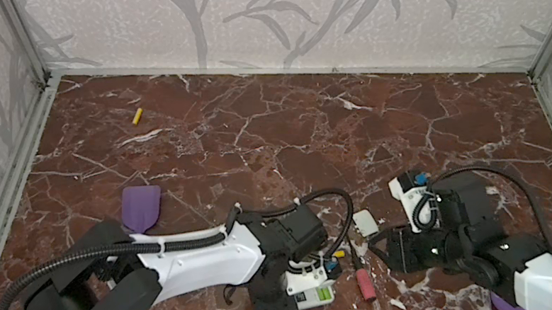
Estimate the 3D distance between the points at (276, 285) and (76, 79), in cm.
77.0
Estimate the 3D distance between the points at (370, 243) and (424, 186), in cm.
13.7
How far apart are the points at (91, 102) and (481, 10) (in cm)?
90.7
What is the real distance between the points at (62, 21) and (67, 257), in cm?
84.6
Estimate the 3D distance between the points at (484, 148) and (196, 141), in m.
0.61
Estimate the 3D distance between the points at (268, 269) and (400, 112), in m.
0.63
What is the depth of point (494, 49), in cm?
125.3
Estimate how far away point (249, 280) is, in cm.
64.1
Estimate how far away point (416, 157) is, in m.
1.09
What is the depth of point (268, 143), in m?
1.12
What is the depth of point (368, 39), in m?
1.24
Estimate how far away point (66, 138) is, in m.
1.13
